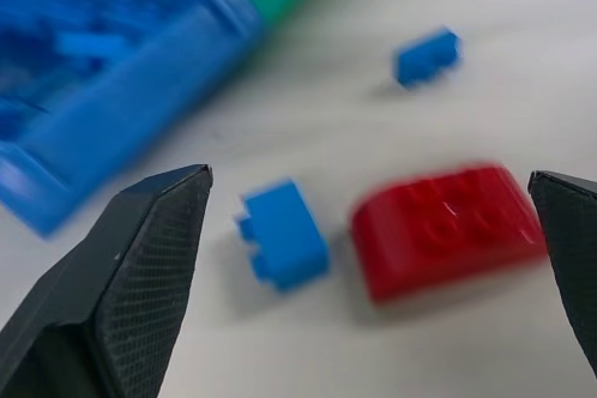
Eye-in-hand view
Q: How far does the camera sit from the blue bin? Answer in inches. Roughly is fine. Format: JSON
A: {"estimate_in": 9}
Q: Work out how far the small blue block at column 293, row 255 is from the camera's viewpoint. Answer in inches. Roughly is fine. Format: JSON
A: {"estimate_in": 6}
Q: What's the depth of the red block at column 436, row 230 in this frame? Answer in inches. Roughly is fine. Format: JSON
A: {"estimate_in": 6}
